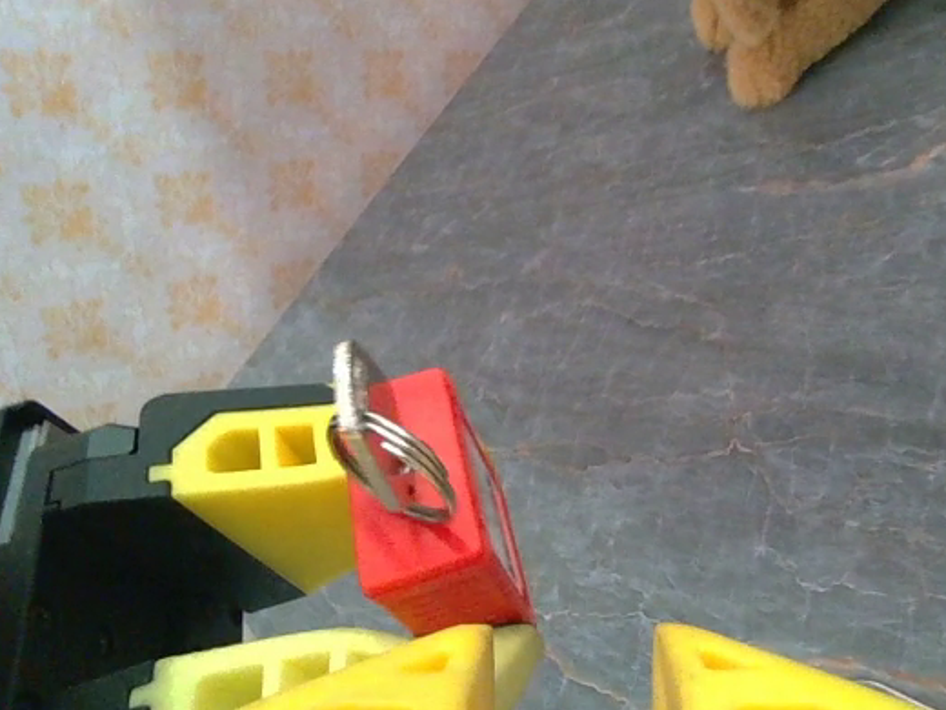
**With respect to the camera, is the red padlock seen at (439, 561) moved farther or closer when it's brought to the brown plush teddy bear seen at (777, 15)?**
farther

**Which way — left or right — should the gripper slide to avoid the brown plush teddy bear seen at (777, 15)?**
left

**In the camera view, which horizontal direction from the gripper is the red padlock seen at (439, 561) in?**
left

